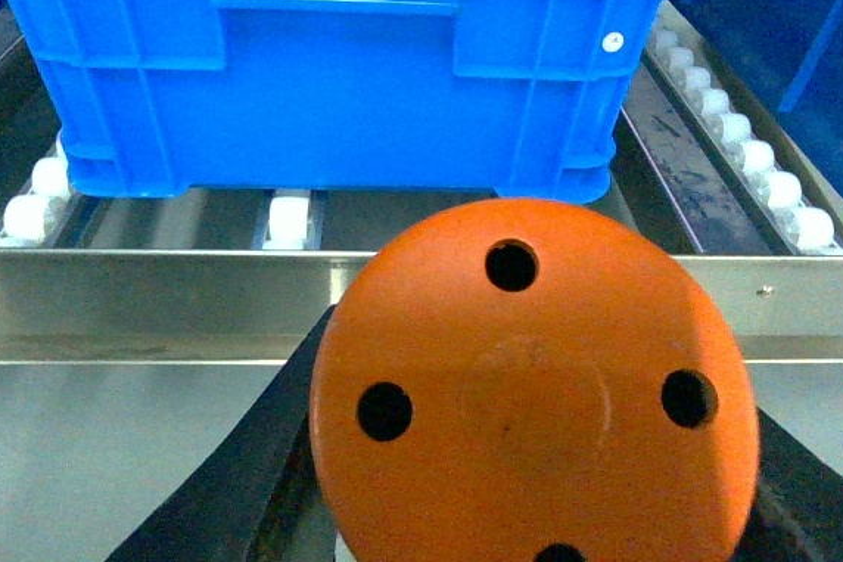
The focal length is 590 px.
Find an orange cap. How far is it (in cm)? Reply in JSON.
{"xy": [532, 393], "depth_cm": 6.3}
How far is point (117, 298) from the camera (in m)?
0.325
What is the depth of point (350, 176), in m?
0.320
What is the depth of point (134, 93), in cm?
28.6
